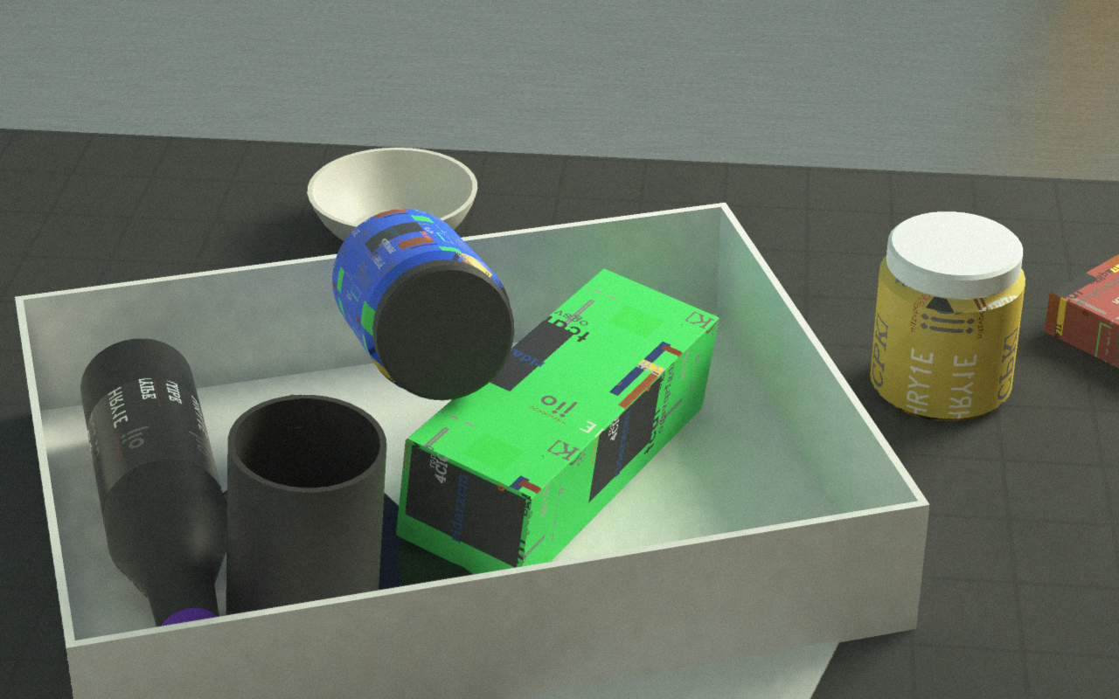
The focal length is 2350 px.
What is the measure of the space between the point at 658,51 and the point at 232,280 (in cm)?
231.2

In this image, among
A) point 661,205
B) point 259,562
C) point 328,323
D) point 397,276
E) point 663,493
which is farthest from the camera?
point 661,205

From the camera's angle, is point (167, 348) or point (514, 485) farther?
point (167, 348)

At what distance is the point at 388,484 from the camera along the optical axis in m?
1.237

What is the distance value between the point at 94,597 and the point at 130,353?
5.58 inches

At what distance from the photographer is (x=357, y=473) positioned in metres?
1.106

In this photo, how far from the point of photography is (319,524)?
3.438 feet

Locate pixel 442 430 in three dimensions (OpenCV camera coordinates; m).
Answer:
(-0.057, 0.040, 1.153)

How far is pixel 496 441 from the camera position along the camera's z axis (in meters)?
1.151

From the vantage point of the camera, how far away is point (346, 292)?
120.9 cm

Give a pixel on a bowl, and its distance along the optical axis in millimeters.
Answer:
[391, 187], 1487 millimeters

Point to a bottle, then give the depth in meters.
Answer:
(156, 477), 1.140 meters

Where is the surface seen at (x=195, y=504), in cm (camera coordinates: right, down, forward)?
(-17.5, 7.5, 113.2)

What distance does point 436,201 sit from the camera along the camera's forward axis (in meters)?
1.478

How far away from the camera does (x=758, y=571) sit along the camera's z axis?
3.596 ft

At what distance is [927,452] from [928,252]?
107mm

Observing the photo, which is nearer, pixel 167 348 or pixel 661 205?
pixel 167 348

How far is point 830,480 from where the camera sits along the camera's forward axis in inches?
48.18

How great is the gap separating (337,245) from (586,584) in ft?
1.455
